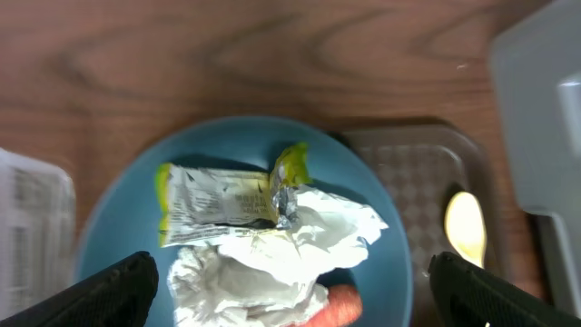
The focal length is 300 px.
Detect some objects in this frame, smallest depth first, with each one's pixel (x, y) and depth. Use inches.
- white plastic basket: [37, 204]; 6.7 in
- crumpled white tissue: [207, 288]; 7.0 in
- crumpled snack wrapper: [200, 206]; 7.2 in
- blue plate: [124, 222]; 7.4 in
- crumpled white tissue: [330, 232]; 7.8 in
- wooden spoon: [465, 230]; 9.4 in
- gray plastic bin: [536, 64]; 9.6 in
- dark brown tray: [420, 167]; 10.0 in

